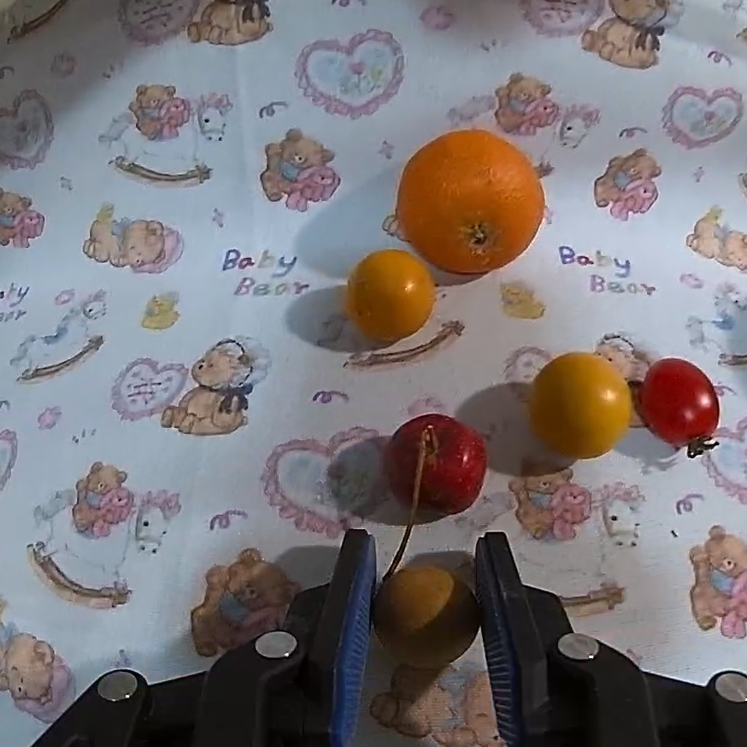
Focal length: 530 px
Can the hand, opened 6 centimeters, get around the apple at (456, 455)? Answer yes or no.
yes
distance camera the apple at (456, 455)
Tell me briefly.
The apple at (456, 455) sits 12.8 centimeters from the camera.
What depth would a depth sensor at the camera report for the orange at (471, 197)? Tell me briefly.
The depth of the orange at (471, 197) is 15.5 centimeters.
